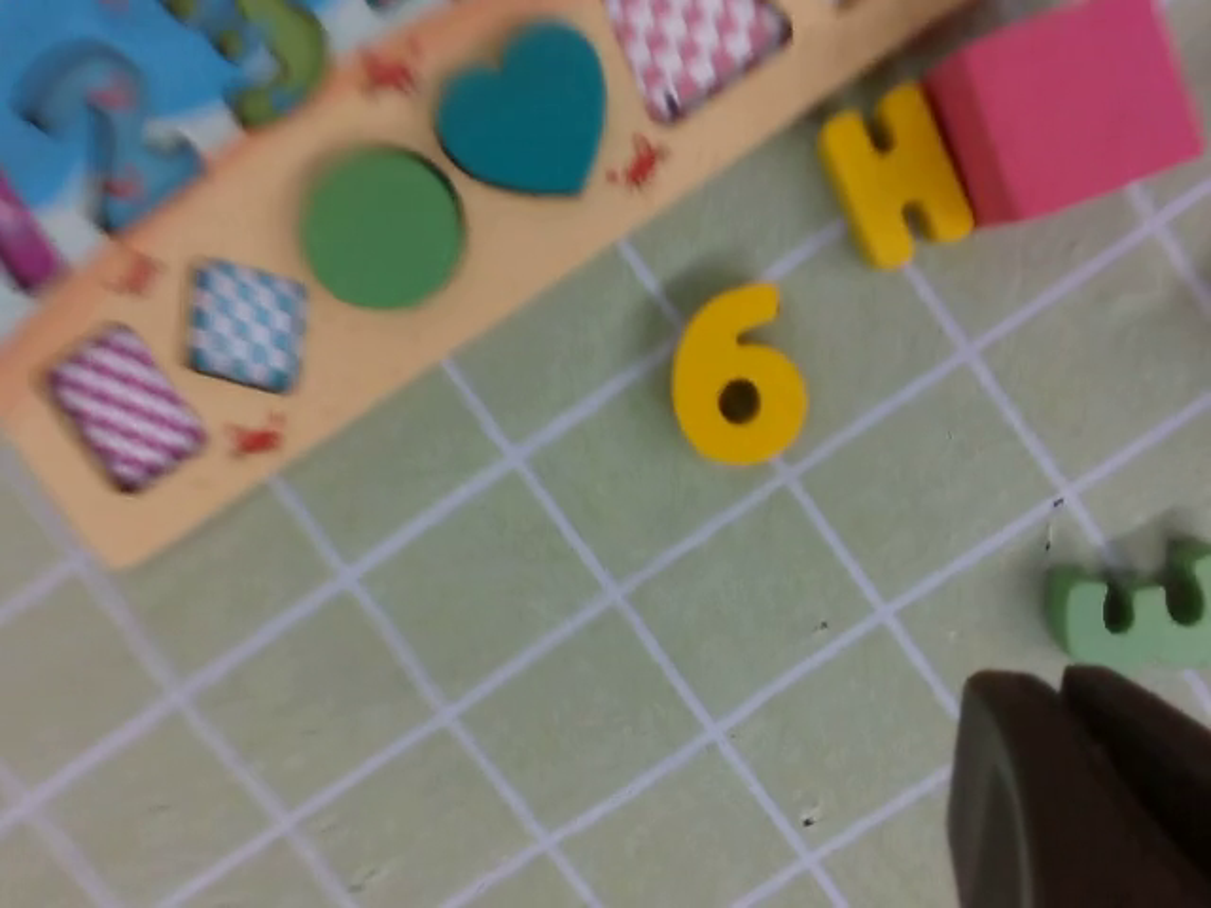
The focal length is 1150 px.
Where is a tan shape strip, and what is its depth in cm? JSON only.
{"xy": [324, 369], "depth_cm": 25.2}
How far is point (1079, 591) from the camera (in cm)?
25.0
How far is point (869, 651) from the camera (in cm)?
25.9
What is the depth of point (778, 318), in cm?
25.3
